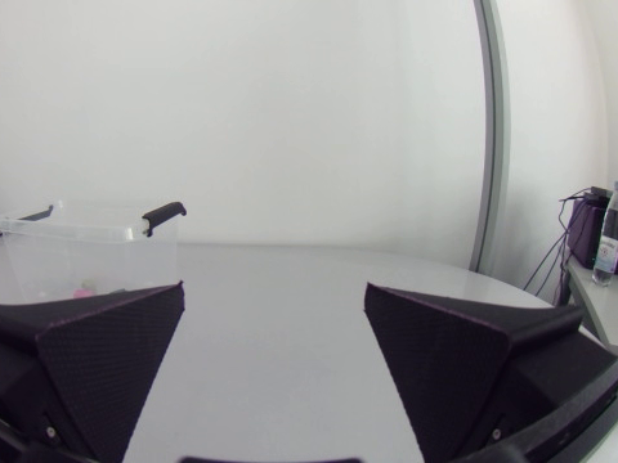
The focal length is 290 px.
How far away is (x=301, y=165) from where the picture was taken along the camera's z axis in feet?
2.524

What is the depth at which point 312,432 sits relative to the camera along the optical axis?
238mm

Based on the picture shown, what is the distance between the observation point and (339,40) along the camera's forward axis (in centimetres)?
68.9

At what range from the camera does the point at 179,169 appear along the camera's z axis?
2.371ft

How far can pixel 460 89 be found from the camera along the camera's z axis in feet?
2.527

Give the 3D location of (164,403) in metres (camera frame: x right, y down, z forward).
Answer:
(-0.147, 0.187, 0.245)

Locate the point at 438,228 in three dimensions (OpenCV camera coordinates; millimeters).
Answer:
(416, -6, 878)

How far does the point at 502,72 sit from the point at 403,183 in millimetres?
433

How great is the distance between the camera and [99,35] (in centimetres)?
56.5

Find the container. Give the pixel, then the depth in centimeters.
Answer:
(89, 245), 24.7 centimeters

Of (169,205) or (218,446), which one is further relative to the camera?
(169,205)

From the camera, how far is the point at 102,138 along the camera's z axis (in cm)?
66.0

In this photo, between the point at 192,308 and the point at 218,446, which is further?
the point at 192,308

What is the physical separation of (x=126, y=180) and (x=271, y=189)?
0.419 meters

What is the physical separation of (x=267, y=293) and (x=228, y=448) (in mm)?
330

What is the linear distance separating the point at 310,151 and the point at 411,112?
1.067ft

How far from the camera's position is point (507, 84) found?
1.684 feet

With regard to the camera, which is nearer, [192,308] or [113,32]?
[192,308]
